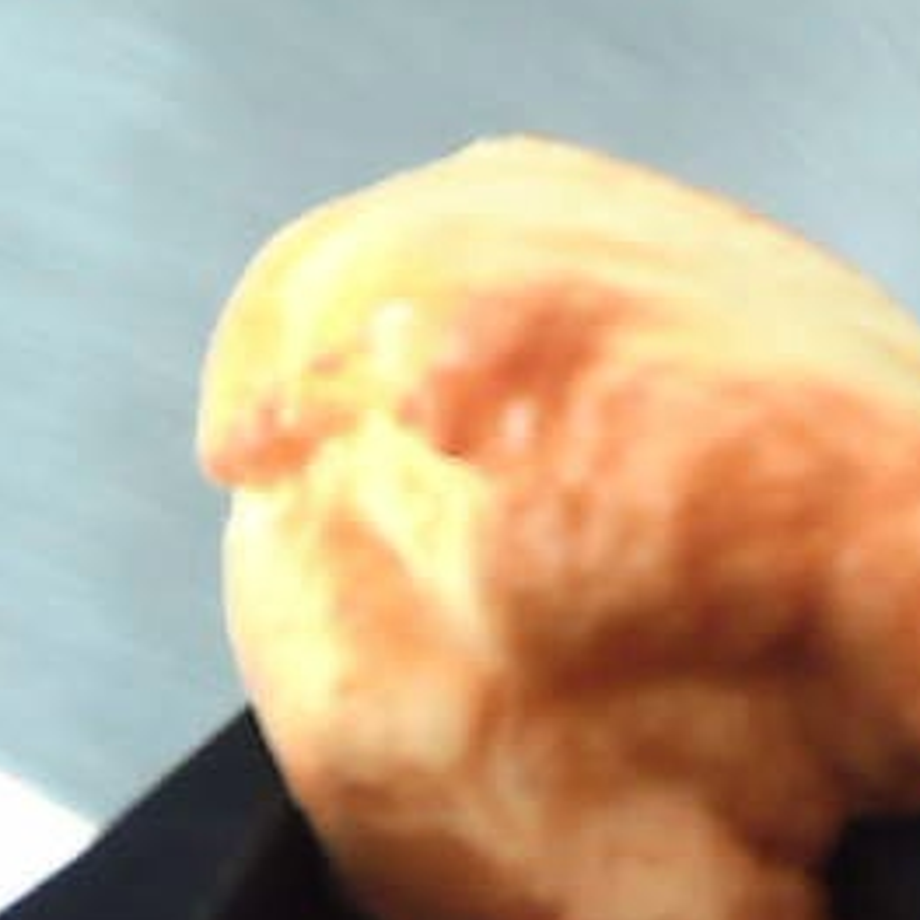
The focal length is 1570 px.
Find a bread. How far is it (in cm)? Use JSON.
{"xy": [638, 557], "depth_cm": 7.8}
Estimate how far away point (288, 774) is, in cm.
8.7
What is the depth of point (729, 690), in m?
0.082
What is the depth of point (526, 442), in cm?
8.1
